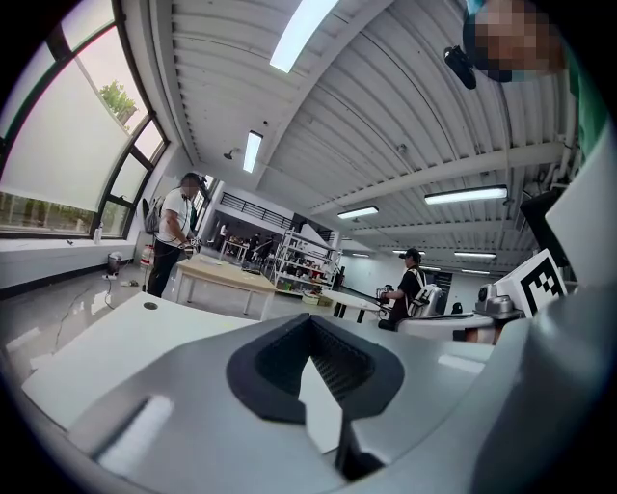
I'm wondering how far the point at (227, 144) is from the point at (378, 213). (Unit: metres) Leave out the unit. 3.87
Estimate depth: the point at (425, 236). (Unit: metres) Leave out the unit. 3.57
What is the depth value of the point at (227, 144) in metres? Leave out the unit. 2.40
